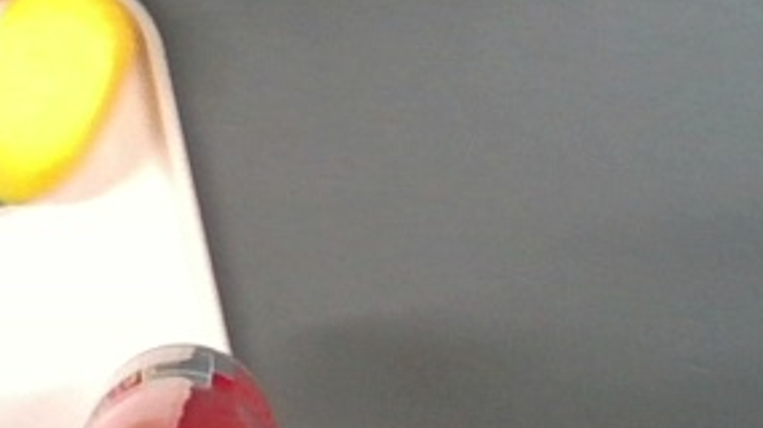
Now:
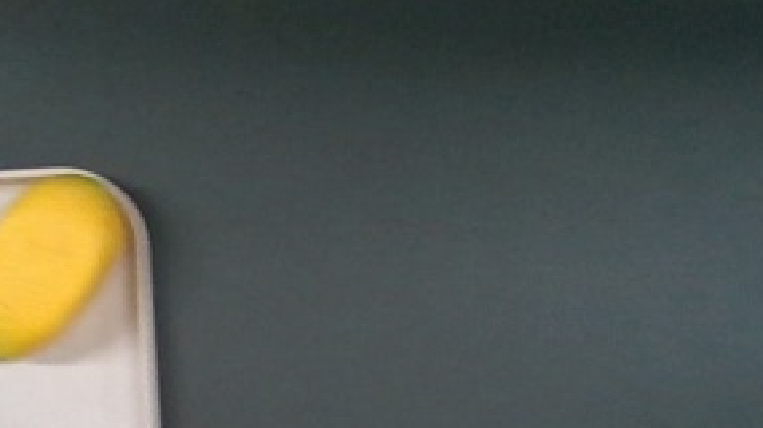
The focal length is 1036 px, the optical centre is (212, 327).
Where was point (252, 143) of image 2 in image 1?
out of view
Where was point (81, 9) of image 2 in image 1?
out of view
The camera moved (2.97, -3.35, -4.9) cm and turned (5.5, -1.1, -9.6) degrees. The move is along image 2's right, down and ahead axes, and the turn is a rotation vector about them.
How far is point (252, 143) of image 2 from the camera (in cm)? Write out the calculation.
Match in image 1: out of view, so can't triangulate
Depth by eye ≈ 44.1 cm
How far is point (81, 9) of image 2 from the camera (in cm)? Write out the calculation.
Match in image 1: out of view, so can't triangulate
Depth by eye ≈ 43.8 cm
